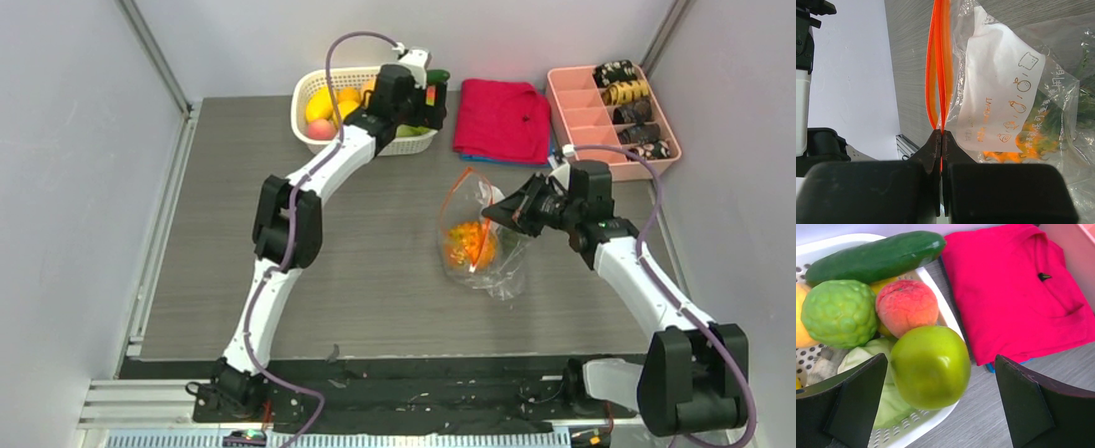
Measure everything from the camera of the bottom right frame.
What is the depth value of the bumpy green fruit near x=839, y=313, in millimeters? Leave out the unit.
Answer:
159
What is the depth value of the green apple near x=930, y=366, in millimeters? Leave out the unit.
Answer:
133
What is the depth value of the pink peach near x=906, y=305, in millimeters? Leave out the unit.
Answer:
168
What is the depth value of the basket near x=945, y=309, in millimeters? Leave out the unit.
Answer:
203
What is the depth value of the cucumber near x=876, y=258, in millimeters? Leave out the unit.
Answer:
185
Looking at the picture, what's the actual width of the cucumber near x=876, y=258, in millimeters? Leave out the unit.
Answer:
40
